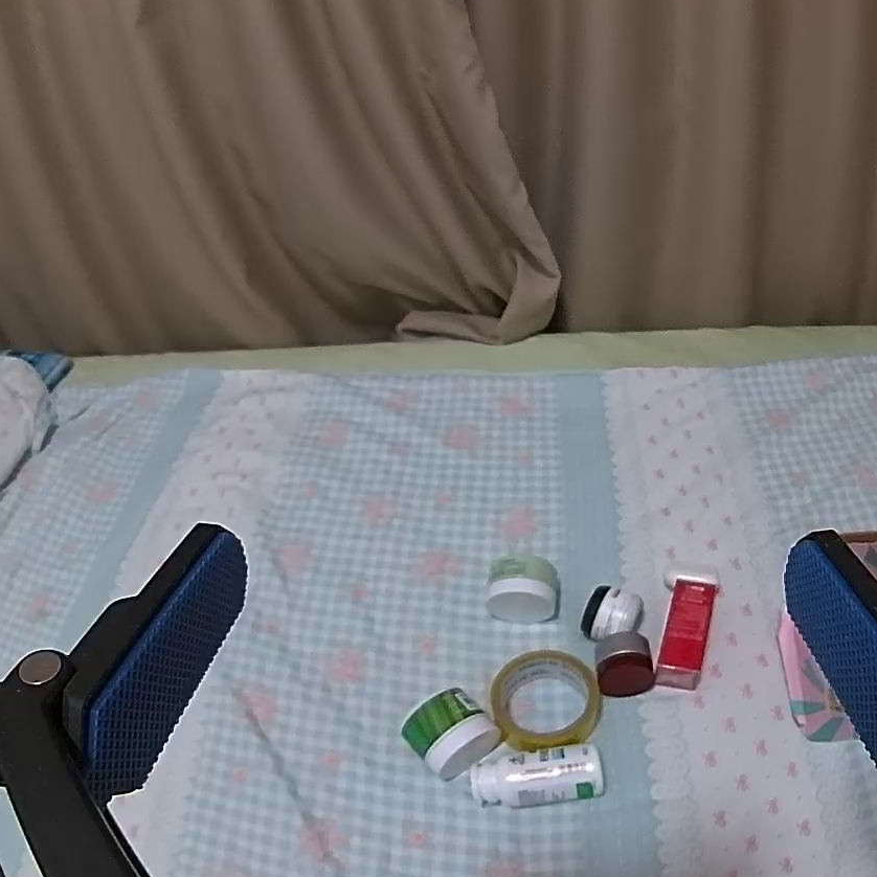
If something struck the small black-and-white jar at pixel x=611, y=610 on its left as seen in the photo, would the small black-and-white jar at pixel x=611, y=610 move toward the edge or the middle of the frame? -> the edge
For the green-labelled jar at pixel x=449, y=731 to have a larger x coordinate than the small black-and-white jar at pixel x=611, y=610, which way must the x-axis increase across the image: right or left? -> left
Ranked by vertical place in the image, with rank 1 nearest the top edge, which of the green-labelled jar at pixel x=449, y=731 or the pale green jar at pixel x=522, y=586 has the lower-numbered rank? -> the pale green jar
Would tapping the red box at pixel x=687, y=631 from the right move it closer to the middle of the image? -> yes
